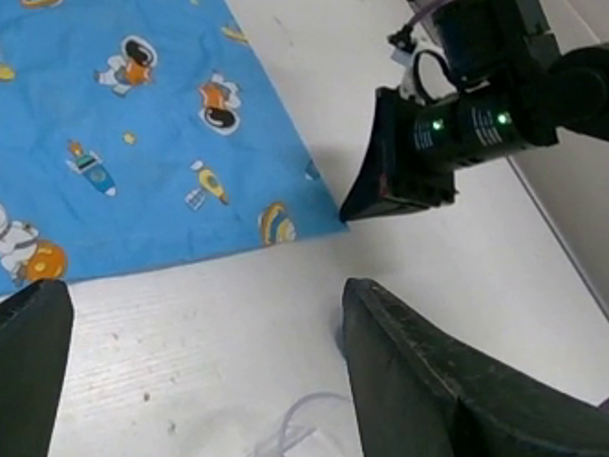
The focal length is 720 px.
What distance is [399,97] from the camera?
58.8cm

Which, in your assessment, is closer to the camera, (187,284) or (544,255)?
(187,284)

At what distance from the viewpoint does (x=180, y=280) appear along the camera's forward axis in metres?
0.538

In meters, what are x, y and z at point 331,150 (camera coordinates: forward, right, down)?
(0.722, 0.026, -0.078)

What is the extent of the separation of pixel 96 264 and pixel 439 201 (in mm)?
287

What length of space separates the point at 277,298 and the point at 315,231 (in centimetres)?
9.1

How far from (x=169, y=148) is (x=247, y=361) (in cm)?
19.2

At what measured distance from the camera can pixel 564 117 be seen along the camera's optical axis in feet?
1.607

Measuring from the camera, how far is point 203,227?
576mm

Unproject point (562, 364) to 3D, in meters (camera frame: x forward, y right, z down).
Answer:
(0.743, 0.254, 0.135)

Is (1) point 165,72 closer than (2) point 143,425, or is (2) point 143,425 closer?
(2) point 143,425

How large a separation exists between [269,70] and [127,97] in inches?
7.30

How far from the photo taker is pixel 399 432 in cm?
10.2

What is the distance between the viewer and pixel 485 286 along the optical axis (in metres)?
0.742

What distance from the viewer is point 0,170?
49.7cm

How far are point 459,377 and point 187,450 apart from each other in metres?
0.412

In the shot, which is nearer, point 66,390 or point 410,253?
point 66,390

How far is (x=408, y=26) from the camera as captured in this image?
2.037ft

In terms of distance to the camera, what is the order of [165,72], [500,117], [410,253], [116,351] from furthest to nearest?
[410,253], [165,72], [500,117], [116,351]

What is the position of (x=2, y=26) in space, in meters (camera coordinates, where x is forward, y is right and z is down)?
(0.567, -0.251, -0.168)

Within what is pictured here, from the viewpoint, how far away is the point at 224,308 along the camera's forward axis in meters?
0.548

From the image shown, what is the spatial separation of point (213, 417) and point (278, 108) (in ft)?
1.085

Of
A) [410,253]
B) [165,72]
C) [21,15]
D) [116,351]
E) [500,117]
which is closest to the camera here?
[116,351]
